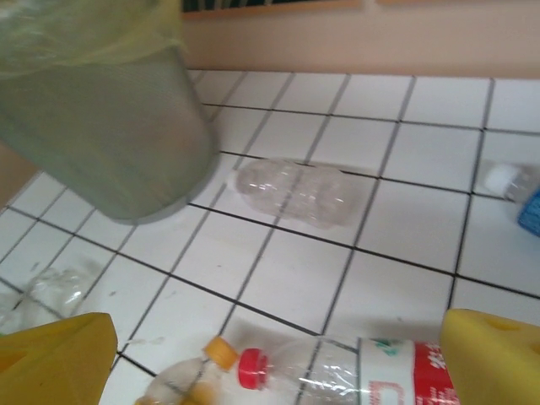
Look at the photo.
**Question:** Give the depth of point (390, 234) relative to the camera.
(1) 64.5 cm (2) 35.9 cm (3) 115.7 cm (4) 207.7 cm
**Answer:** (2) 35.9 cm

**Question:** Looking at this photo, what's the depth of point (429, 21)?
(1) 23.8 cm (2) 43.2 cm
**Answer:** (2) 43.2 cm

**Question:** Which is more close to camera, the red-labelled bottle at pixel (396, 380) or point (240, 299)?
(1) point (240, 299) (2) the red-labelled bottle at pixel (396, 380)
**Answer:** (2) the red-labelled bottle at pixel (396, 380)

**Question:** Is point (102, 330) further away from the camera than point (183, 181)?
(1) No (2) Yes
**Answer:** (1) No

